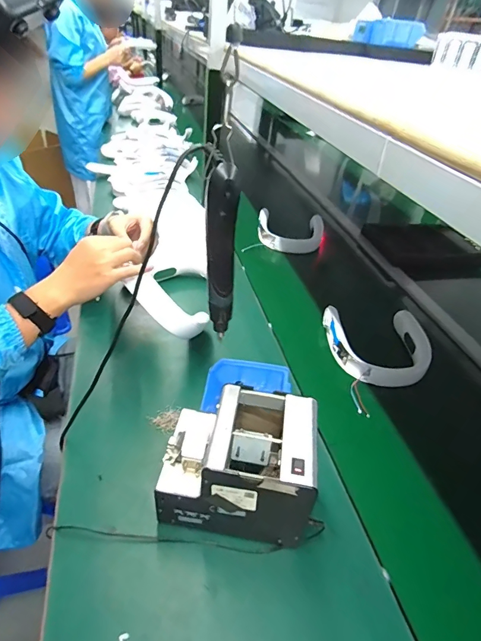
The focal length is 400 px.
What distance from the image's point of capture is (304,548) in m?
0.511

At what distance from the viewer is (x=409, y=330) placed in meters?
0.877

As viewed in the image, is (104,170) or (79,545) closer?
(79,545)

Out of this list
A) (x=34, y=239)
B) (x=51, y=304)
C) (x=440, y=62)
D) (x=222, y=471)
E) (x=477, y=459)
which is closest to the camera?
(x=222, y=471)

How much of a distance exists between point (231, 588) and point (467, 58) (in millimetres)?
1467

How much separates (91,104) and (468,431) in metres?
2.300

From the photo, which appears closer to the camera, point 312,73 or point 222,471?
point 222,471

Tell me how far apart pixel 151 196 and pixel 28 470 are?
0.862 metres

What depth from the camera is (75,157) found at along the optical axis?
7.506 ft

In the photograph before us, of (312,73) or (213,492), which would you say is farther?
(312,73)

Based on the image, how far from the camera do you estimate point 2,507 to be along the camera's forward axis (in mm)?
742

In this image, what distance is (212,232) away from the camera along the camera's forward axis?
17.99 inches

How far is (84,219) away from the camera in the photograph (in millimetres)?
896

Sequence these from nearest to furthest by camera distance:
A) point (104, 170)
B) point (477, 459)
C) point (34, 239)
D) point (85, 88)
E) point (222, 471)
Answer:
point (222, 471) → point (34, 239) → point (477, 459) → point (104, 170) → point (85, 88)

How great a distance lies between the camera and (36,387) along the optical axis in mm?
835

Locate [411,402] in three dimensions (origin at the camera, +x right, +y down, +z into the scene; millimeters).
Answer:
(513, 247, 1194)

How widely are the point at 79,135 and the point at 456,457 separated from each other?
230.4 centimetres

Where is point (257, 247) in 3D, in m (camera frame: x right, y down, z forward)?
(0.051, -0.221, 1.207)

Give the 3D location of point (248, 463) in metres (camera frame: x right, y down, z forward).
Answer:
(0.010, 0.174, 0.484)

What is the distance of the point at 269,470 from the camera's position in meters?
0.486

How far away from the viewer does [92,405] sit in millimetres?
662

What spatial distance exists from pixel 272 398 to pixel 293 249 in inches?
30.76

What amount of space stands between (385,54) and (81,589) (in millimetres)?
1640
